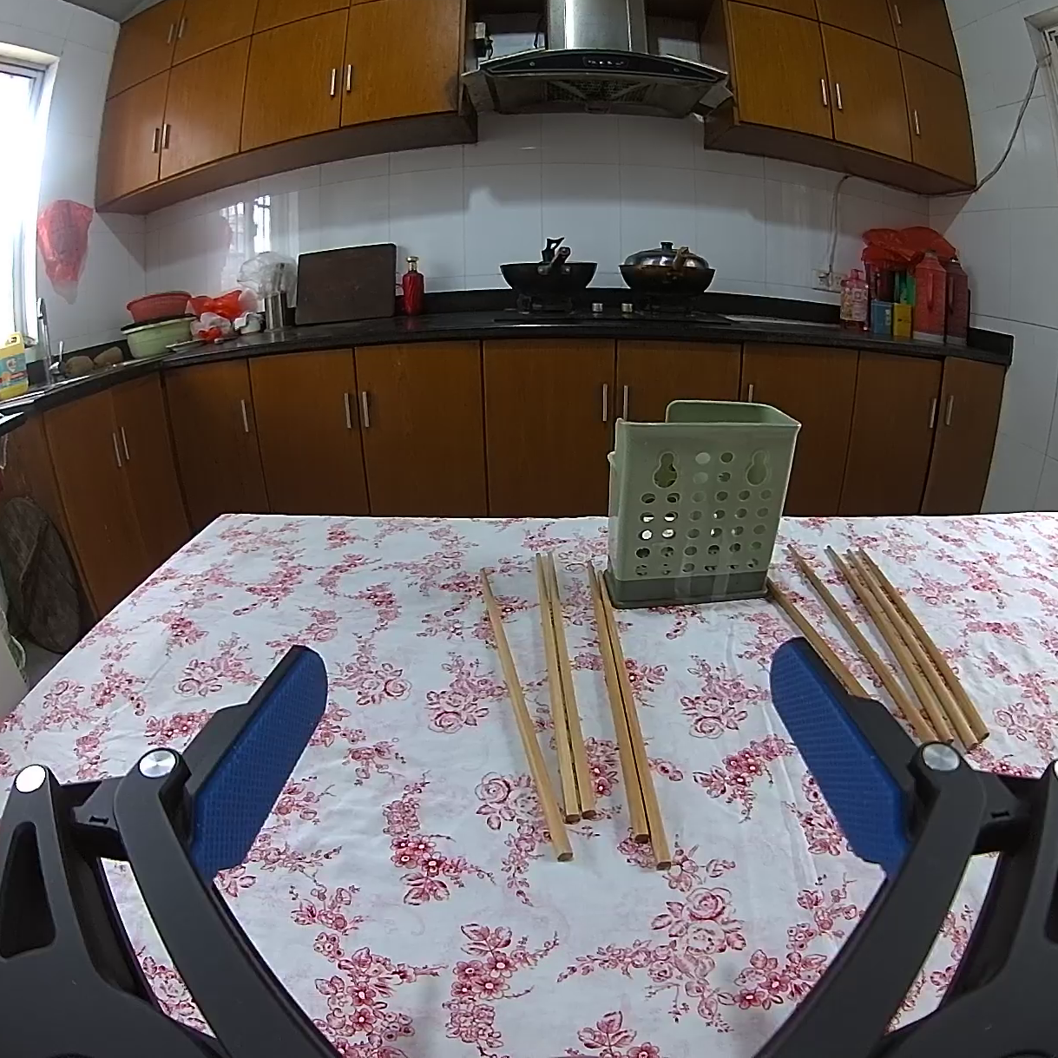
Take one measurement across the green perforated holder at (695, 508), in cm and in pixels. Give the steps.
True size ≈ 15.5 cm
Opposite edges: (698, 602), (706, 401)
Size in the image = √((706 − 698)² + (602 − 401)²) = 201 px
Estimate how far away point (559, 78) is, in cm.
133.7
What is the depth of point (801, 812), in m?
0.21
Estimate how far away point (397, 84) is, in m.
1.32
